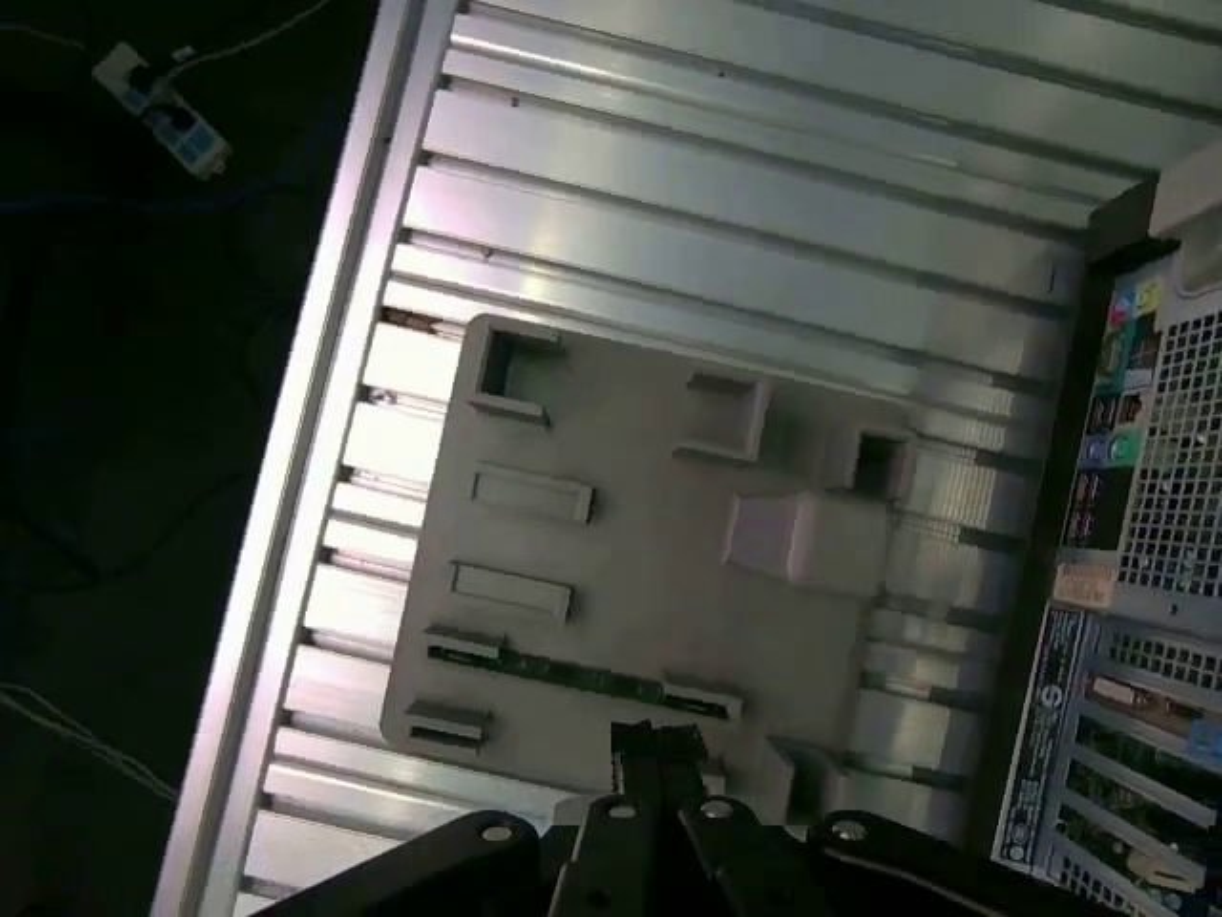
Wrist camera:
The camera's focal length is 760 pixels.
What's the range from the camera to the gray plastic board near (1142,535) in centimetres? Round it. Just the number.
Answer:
31
